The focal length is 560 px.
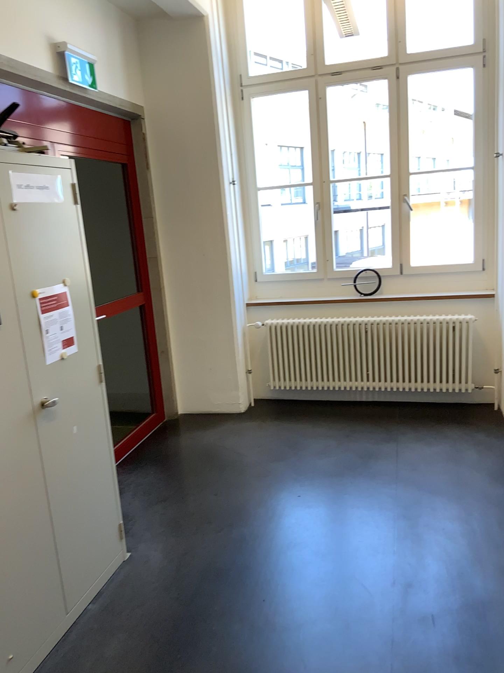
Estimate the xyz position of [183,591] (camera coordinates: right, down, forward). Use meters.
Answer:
(-0.29, 1.15, 2.45)

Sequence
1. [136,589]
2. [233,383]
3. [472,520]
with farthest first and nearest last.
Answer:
1. [233,383]
2. [472,520]
3. [136,589]

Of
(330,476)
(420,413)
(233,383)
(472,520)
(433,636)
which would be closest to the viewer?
(433,636)

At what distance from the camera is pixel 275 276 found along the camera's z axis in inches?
194

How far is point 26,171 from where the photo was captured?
2100mm

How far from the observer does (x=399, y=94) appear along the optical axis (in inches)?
169

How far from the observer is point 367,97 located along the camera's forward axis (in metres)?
4.46

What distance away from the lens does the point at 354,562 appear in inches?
101

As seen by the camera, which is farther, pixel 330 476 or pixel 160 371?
pixel 160 371

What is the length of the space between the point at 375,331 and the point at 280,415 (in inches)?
40.0

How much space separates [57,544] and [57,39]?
2.68m

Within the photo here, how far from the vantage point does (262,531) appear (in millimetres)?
2885

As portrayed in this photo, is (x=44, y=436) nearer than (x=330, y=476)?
Yes

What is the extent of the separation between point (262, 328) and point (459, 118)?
224 cm

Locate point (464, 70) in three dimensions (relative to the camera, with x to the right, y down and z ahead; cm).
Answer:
(158, -191, 414)

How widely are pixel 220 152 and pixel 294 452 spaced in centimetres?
229

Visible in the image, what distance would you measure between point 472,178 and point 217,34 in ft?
7.28

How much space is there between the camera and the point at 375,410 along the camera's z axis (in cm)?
449

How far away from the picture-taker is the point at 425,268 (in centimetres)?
461

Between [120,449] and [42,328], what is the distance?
6.81ft

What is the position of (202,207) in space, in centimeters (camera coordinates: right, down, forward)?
(-38, -95, 436)

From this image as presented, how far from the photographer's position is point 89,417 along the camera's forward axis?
8.12ft

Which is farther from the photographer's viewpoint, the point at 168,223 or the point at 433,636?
the point at 168,223
